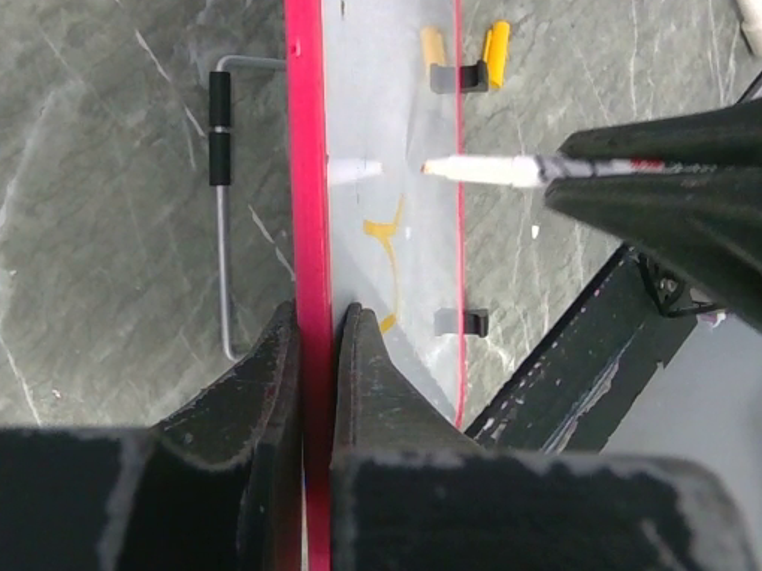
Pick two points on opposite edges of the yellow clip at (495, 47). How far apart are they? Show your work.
Physical size ≈ 4.3 cm
Edge pixels: (491, 85), (498, 21)
Size in pixels = sqrt((498 - 491)^2 + (85 - 21)^2) = 64 px
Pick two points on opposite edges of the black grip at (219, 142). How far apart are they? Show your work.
Physical size ≈ 5.5 cm
Edge pixels: (219, 72), (219, 186)
Size in pixels = 186 - 72 = 114 px
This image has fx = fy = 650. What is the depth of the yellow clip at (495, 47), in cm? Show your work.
Distance = focal length * physical size / size in pixels = 650 * 4.3 / 64 = 43.7 cm
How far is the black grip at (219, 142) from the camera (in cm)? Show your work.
Distance = focal length * physical size / size in pixels = 650 * 5.5 / 114 = 31.4 cm
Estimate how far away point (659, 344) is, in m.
0.57
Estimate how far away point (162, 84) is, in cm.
30.1
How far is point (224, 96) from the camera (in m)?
0.32
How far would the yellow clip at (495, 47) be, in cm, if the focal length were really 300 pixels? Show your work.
Distance = focal length * physical size / size in pixels = 300 * 4.3 / 64 = 20.2 cm
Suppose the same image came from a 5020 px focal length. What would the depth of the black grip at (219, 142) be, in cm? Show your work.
Distance = focal length * physical size / size in pixels = 5020 * 5.5 / 114 = 242.2 cm
